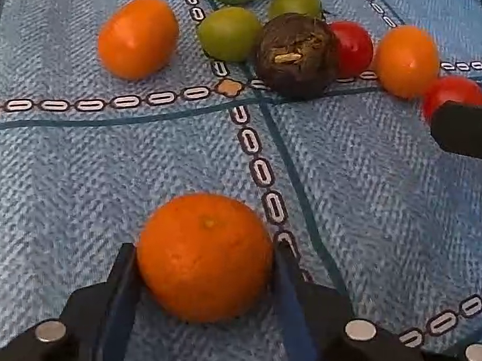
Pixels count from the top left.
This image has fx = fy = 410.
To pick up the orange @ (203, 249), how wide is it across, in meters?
about 0.038m
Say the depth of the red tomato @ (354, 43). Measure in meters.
about 0.186m
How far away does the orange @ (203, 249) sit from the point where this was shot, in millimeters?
about 103mm
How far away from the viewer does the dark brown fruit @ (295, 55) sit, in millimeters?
about 167mm
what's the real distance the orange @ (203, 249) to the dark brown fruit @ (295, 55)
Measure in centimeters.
about 10.0cm
